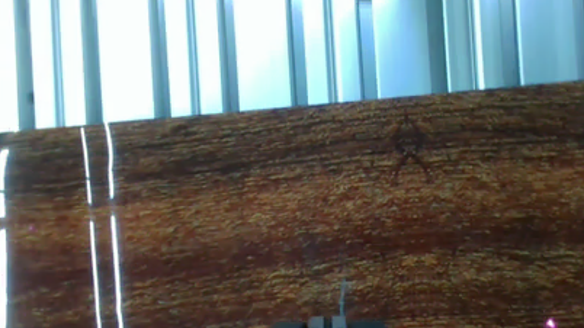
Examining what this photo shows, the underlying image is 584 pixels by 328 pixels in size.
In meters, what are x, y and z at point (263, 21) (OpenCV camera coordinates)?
(-0.016, -0.081, 0.373)

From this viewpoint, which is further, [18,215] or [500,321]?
[18,215]

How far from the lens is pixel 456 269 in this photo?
0.356m

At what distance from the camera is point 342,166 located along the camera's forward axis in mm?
365

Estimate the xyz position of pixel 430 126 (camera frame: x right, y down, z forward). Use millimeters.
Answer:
(77, -21, 359)

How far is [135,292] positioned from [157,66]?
129 mm

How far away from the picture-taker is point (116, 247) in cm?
38.1

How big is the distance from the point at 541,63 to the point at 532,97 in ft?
0.066

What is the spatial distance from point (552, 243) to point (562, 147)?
0.052 metres

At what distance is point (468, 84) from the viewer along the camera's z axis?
14.09 inches

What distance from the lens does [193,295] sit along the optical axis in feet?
1.231

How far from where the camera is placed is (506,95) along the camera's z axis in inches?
13.95

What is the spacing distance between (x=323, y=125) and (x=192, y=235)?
96mm

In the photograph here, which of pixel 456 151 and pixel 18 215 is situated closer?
pixel 456 151

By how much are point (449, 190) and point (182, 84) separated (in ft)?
0.533

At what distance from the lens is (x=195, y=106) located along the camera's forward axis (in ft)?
1.241

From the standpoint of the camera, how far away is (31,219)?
38.7cm

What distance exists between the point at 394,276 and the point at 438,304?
2.8cm

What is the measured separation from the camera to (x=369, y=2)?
1.199 ft

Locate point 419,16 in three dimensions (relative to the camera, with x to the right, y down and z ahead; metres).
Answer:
(0.071, -0.083, 0.362)

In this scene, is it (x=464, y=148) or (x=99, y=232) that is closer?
(x=464, y=148)
